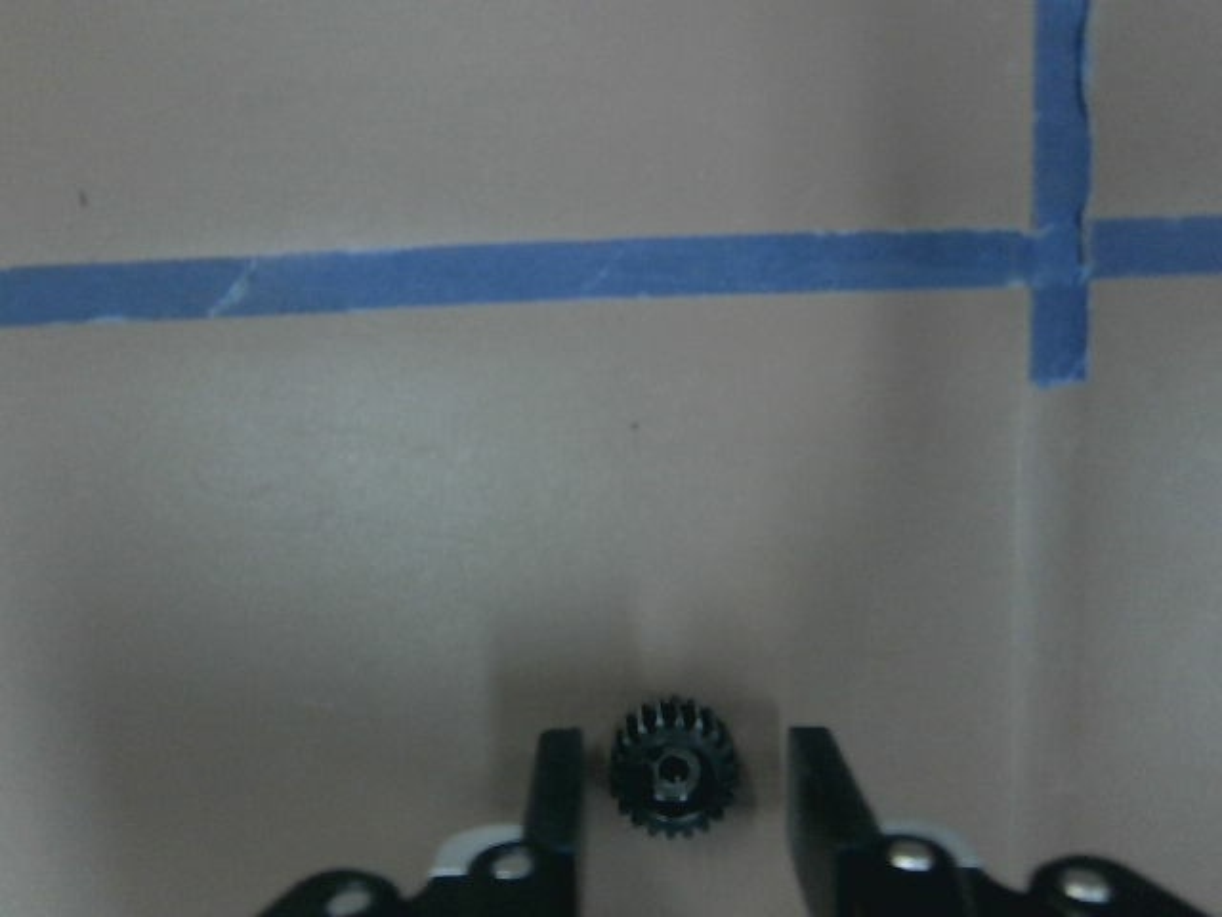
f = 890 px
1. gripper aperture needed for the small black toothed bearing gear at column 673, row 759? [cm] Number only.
2.2
